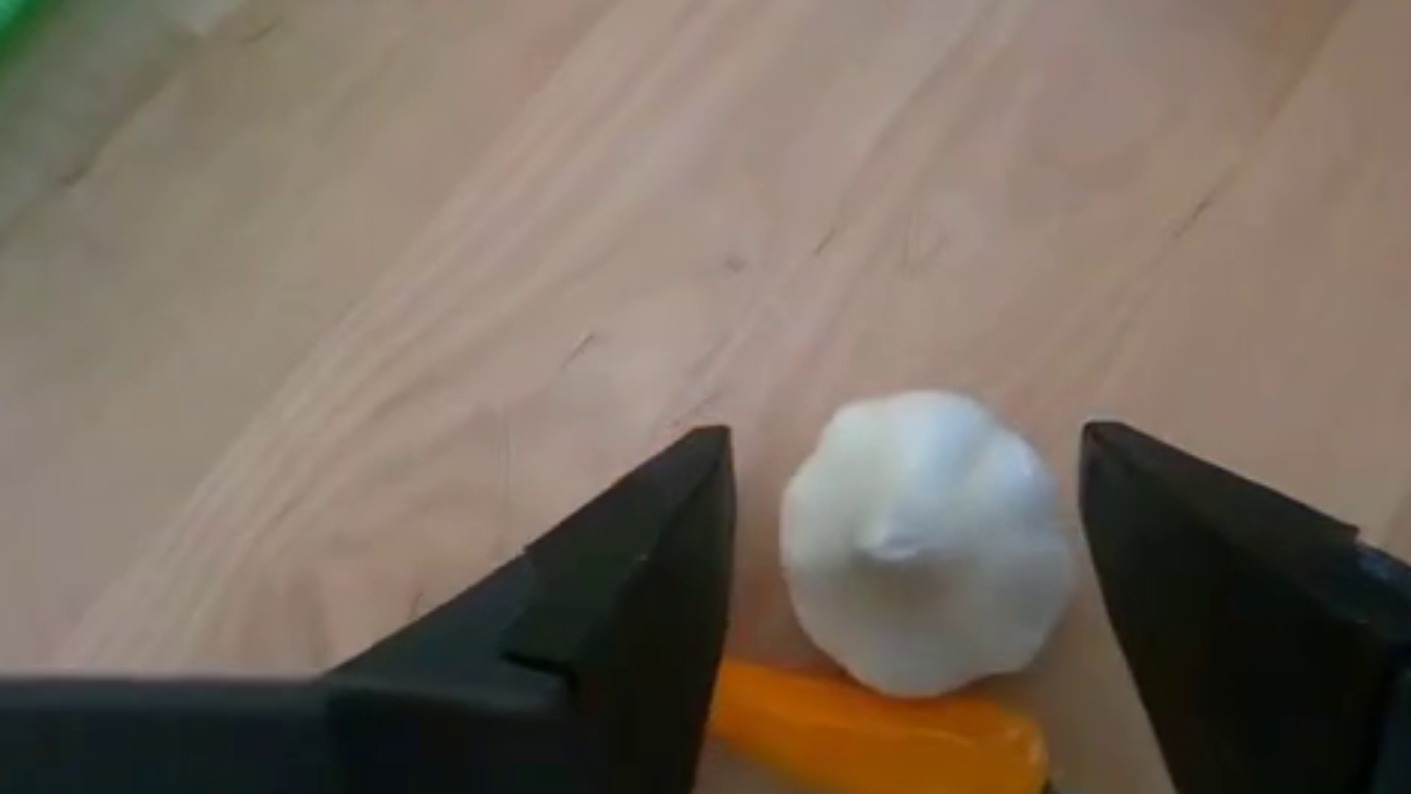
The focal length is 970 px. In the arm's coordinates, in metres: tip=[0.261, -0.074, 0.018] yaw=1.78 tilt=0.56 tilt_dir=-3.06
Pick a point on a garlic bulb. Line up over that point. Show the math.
Garlic bulb: pixel (927, 549)
Where the gripper would land: (898, 476)
Gap right in the picture ≈ 0.002 m
Gap up in the picture ≈ -0.008 m
Picture right, in the arm's axes = (cos(yaw), sin(yaw)) = (cos(1.78), sin(1.78)) = (-0.208, 0.978)
Picture up, in the arm's axes = (-sin(yaw), cos(yaw)) = (-0.978, -0.208)
Move = gap right * picture right + gap up * picture up = 0.002 * (-0.208, 0.978) + (-0.008) * (-0.978, -0.208) = (0.007, 0.004) m
New position = tip + move = (0.261, -0.074) + (0.007, 0.004) = (0.268, -0.070) m
Distance to move = sqrt(0.007^2 + 0.004^2) = 0.008 m
Lined up before the move (within 0.02 m)? 0.008 < 0.02, so yes
